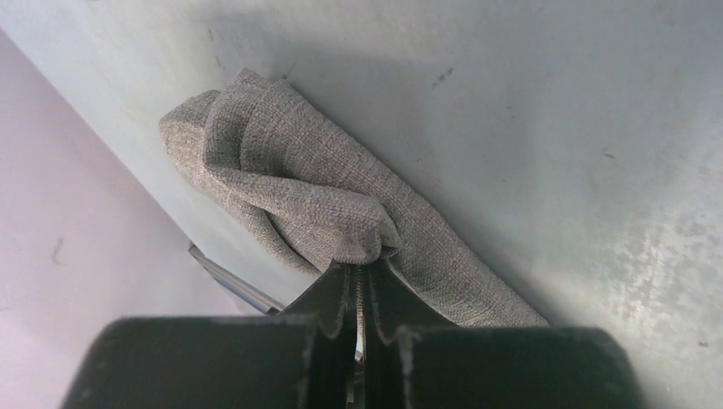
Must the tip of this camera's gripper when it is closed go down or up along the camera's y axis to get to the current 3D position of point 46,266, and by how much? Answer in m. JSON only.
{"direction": "down", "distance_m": 0.060}

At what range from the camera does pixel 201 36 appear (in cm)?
13.3

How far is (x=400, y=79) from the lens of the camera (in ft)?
0.299

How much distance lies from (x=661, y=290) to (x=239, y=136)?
0.402 ft

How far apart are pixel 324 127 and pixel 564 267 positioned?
0.264ft

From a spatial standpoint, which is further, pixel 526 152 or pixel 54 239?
pixel 54 239

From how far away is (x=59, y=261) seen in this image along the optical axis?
460 millimetres

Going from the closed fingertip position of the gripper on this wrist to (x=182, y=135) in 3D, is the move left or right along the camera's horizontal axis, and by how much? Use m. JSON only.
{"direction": "left", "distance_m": 0.064}

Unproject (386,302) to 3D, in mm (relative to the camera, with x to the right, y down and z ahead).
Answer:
(5, 23, 85)

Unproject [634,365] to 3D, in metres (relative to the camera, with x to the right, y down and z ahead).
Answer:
(0.082, 0.049, 0.110)

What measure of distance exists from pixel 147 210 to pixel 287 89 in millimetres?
504

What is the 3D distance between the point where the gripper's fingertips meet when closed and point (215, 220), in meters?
0.214

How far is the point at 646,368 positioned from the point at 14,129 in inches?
22.60

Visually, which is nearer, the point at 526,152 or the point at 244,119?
the point at 526,152

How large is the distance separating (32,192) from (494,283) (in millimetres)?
534

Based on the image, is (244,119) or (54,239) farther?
(54,239)

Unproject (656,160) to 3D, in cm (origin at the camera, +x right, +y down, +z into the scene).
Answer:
(5.4, -0.8, 6.7)

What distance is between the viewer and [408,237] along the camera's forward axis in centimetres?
11.8

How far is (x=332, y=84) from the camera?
0.108m

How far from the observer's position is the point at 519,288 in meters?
0.120

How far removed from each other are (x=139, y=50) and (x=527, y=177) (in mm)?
186

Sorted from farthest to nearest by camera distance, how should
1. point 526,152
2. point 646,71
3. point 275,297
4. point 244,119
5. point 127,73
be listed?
point 275,297 → point 127,73 → point 244,119 → point 526,152 → point 646,71

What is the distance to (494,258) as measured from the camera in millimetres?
117

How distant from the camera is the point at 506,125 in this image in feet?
0.268

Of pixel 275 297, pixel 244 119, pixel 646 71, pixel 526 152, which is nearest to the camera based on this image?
pixel 646 71

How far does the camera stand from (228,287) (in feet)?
1.888

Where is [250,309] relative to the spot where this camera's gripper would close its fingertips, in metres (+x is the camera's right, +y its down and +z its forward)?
(-0.180, 0.150, 0.434)
